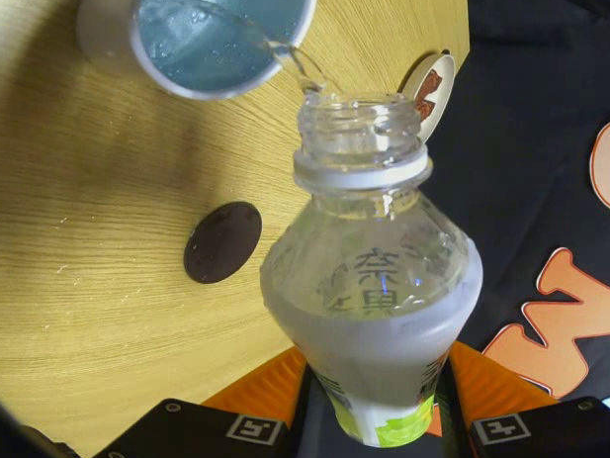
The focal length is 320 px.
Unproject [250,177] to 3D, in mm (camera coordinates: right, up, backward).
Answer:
(-53, 55, -305)

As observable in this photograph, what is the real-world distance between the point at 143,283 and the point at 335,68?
0.30 m

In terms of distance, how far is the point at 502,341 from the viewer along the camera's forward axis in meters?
0.55

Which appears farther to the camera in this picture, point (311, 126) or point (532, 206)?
point (532, 206)

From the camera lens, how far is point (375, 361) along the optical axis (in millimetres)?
76

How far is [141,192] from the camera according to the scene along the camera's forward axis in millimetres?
220

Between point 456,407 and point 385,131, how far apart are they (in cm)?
9.6

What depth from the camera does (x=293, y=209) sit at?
0.40m

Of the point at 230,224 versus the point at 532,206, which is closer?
the point at 230,224

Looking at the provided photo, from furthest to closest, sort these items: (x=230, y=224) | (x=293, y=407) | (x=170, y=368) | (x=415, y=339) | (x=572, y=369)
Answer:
(x=572, y=369)
(x=170, y=368)
(x=230, y=224)
(x=293, y=407)
(x=415, y=339)

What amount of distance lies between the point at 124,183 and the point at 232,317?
314mm

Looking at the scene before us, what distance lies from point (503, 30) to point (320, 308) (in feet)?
3.06

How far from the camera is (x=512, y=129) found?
57.3 cm

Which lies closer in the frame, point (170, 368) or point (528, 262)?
point (170, 368)

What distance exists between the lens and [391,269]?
0.240ft

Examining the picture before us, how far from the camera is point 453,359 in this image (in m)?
0.11

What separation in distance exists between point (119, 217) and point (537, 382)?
2.641 feet

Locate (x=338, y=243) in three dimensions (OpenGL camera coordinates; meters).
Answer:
(0.008, -0.004, -0.078)

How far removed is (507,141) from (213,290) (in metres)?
0.65

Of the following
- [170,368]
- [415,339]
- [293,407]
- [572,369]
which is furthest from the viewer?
[572,369]

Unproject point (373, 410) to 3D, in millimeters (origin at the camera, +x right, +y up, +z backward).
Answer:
(21, -82, -106)

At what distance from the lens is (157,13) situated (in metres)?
0.13

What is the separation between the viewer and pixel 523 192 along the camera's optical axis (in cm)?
55.8
